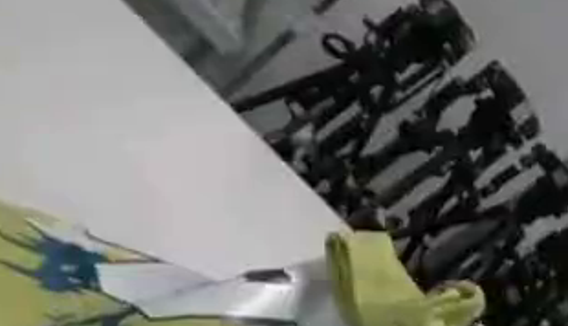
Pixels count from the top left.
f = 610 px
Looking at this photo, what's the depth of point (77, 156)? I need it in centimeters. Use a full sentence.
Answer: Measured from the camera, point (77, 156) is 35.5 centimeters away.
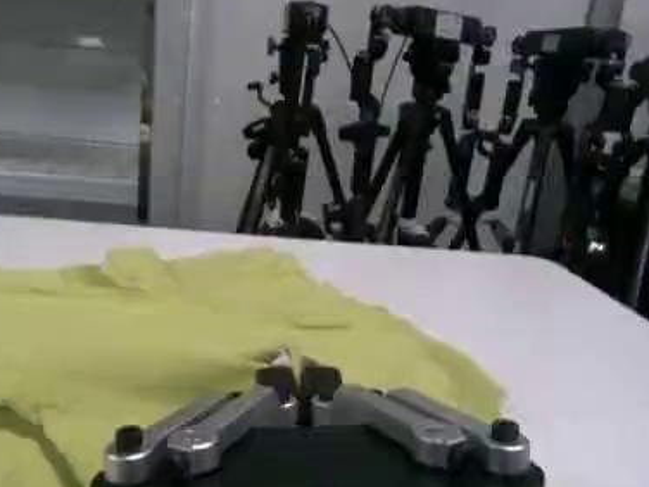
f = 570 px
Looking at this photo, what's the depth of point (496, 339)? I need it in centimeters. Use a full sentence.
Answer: Measured from the camera, point (496, 339) is 38.2 centimeters away.
